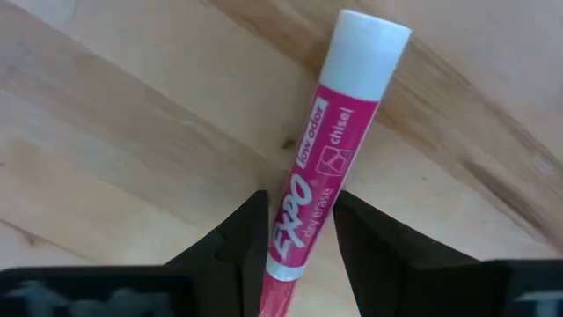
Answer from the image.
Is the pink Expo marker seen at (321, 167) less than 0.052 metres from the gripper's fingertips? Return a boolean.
True
